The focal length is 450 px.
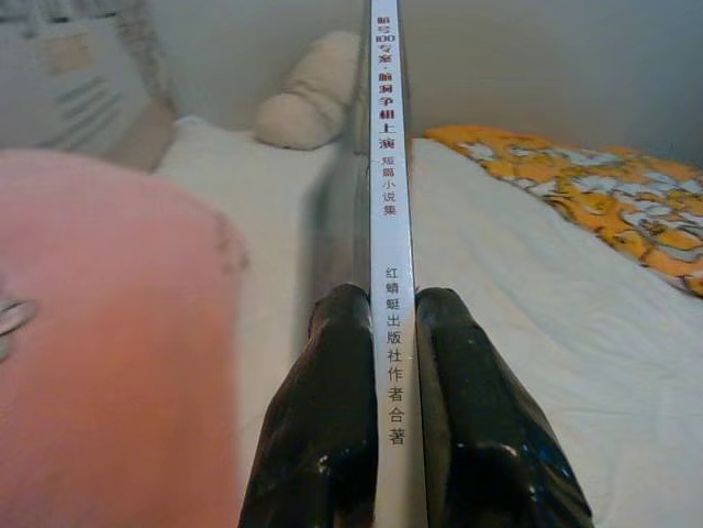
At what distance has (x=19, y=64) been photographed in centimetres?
48.7

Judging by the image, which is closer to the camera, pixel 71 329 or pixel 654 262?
pixel 71 329

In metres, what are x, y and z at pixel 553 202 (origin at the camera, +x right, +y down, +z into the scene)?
(0.397, -0.131, 0.899)

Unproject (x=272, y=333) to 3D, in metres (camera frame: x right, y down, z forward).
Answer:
(-0.086, 0.068, 0.462)

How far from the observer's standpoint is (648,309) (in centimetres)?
58.1

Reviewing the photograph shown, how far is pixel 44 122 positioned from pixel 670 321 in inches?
31.44

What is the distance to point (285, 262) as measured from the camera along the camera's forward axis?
0.583 m

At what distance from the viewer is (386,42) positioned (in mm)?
124

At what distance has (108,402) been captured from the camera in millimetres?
225

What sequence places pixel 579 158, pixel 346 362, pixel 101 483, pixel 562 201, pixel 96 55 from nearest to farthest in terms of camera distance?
1. pixel 346 362
2. pixel 101 483
3. pixel 96 55
4. pixel 562 201
5. pixel 579 158

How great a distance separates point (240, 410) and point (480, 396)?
33.6cm

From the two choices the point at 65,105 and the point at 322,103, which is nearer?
the point at 65,105

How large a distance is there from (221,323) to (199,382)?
63 mm

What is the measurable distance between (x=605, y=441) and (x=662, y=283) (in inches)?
14.79

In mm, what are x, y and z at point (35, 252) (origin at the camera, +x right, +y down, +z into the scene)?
(-203, -10, 280)

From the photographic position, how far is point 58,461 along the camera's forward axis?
0.647 feet

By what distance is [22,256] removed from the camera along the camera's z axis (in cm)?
27.3

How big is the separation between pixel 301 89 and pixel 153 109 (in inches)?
13.54

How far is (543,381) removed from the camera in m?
0.442

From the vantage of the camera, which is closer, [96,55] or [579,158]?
[96,55]

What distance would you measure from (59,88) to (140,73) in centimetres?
40.9

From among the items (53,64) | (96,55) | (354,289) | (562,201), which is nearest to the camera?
(354,289)

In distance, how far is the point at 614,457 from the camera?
0.371 meters
